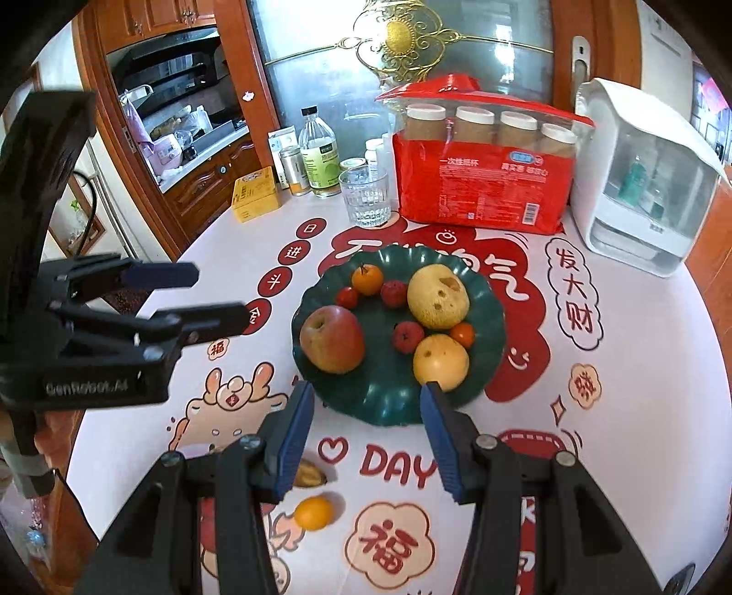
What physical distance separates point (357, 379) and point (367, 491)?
11.6 centimetres

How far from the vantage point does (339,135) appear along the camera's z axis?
52.2 centimetres

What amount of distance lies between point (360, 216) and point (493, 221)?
22.2 cm

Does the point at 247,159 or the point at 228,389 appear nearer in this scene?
the point at 228,389

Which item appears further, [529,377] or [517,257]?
[517,257]

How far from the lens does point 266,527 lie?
20.4 cm

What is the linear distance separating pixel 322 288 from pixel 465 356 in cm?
19.9

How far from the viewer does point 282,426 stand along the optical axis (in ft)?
0.284

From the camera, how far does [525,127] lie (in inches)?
10.79

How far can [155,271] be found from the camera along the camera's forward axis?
143mm

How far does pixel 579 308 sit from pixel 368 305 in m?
0.293

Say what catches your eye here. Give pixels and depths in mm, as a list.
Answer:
- yellow pear (438, 298): 268 mm
- small tangerine (367, 279): 338 mm
- red apple (332, 339): 260 mm
- dark green scalloped plate (485, 366): 257 mm
- small orange (314, 514): 191 mm

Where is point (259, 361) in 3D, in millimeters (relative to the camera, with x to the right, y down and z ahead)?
(-134, 58, 326)

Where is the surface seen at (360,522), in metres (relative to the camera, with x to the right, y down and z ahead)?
(-0.006, 0.189, 0.204)

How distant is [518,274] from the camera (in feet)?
1.158

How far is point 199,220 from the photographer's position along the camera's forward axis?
1232mm

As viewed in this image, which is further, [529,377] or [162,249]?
[162,249]

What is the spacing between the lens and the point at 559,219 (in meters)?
0.371
